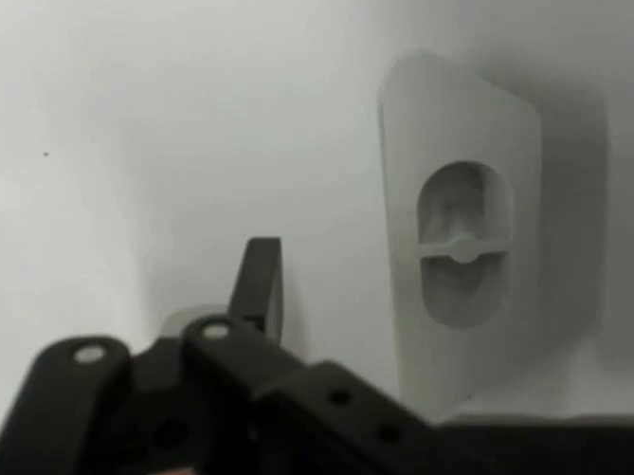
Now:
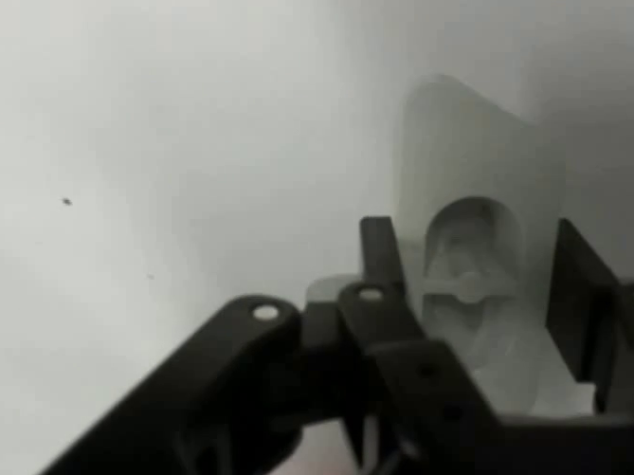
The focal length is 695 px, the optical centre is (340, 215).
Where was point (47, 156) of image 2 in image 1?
out of view
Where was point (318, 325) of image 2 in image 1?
on the gripper
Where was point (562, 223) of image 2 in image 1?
moved
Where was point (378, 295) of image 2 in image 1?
on the gripper
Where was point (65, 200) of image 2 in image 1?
out of view
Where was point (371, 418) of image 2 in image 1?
on the gripper
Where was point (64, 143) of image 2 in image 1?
out of view
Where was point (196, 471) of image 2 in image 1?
on the gripper
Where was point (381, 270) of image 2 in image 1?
on the gripper
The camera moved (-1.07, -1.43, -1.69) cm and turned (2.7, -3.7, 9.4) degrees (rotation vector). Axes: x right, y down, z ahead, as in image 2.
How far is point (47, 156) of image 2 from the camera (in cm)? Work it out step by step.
Same point in image 1: out of view, so can't triangulate
Estimated depth ~ 18.4 cm
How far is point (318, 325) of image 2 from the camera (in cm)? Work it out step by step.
Same point in image 1: it moves with the camera, so can't triangulate
Estimated depth ~ 12.6 cm
